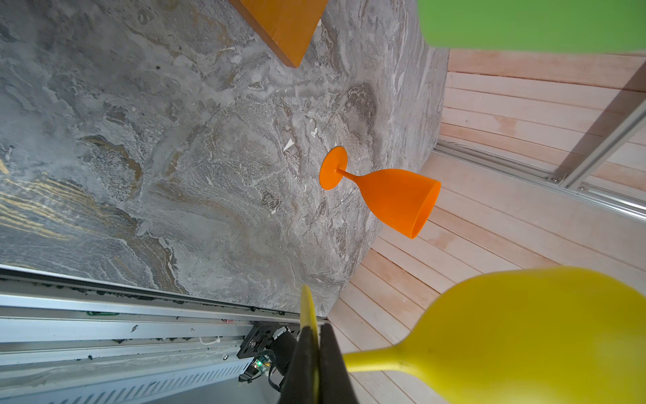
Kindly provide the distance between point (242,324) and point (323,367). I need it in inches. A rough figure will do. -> about 15 in
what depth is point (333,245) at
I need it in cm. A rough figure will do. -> about 54 cm
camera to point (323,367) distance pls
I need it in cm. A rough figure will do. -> about 7 cm
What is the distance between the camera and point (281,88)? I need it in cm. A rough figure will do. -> about 26 cm
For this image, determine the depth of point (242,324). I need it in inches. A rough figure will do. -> about 16 in
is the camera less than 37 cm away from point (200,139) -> yes
